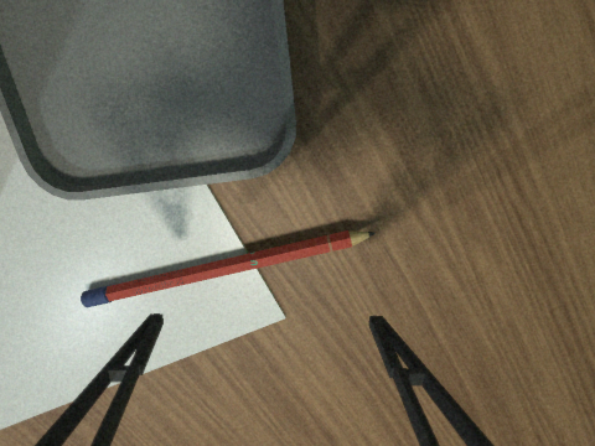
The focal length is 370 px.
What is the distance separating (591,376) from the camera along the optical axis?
8.60 inches

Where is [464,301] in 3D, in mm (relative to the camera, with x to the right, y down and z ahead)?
(84, 40, 197)

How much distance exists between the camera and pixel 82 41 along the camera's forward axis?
0.449ft

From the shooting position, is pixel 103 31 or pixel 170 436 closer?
pixel 103 31

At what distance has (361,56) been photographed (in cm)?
15.0

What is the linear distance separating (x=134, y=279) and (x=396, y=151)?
0.141 metres

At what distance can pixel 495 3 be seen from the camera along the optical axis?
14.5 centimetres

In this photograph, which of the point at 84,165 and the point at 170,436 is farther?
the point at 170,436

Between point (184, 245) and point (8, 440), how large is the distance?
0.201 metres

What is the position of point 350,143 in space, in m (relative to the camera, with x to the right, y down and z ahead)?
(0.022, -0.035, 0.163)

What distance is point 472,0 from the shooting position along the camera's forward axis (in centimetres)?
14.4

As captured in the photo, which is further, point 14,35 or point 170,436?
point 170,436

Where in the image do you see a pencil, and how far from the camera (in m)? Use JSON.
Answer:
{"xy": [224, 266], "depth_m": 0.172}

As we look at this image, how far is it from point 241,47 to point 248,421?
0.210 m

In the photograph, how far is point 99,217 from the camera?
0.169 metres

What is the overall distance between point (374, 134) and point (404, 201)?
34 mm

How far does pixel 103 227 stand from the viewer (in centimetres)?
17.1

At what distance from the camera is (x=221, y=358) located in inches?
8.16
